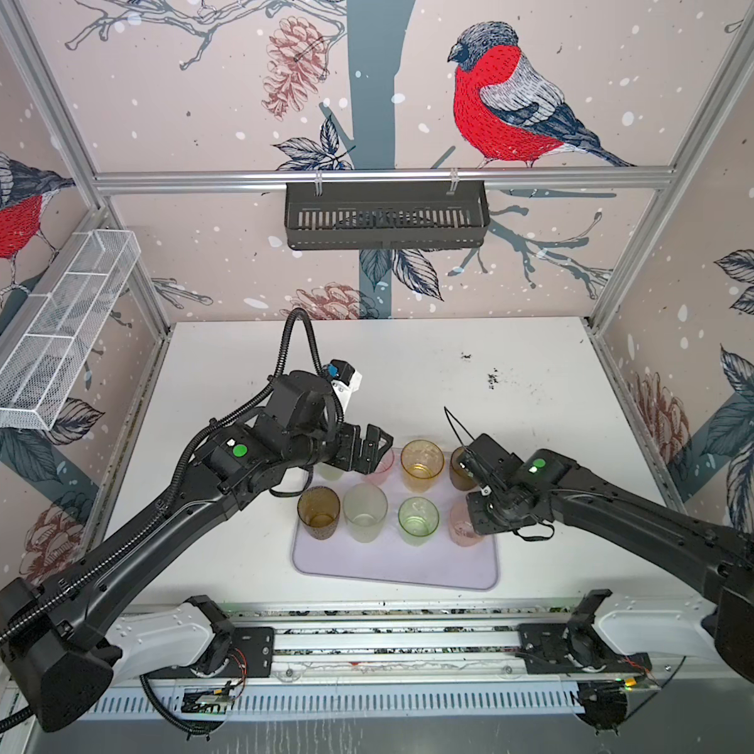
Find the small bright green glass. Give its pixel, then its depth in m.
(418, 517), 0.874 m
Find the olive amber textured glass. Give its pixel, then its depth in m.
(319, 509), 0.854 m
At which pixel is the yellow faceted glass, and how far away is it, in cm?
(420, 463), 94.1 cm
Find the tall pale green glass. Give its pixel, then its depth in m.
(364, 504), 0.816 m
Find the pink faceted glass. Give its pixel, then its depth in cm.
(388, 462), 88.0 cm
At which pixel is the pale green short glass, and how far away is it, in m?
(328, 472), 0.939 m
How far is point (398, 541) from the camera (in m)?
0.862
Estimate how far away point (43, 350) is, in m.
0.761
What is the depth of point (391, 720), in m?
0.689
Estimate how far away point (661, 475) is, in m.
1.003
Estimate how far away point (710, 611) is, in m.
0.488
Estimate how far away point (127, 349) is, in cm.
113.0
